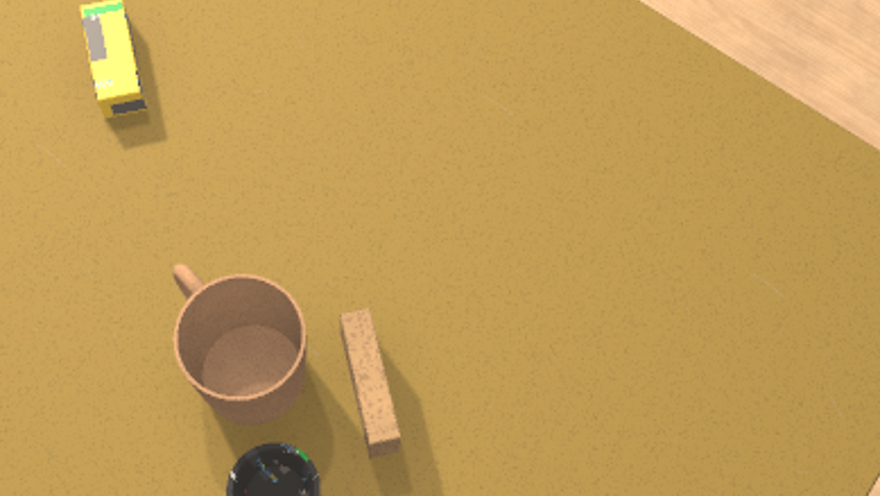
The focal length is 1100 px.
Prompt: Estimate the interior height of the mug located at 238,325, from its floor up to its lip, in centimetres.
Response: around 8.1 cm

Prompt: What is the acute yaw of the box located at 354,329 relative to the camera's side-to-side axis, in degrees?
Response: around 76 deg

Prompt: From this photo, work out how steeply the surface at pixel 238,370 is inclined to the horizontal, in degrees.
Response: around 0 deg

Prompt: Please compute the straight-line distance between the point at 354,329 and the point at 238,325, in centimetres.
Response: around 8.7 cm

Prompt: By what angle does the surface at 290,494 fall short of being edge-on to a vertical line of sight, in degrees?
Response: around 89 deg

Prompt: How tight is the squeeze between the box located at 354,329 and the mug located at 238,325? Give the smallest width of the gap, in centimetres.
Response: around 2.5 cm

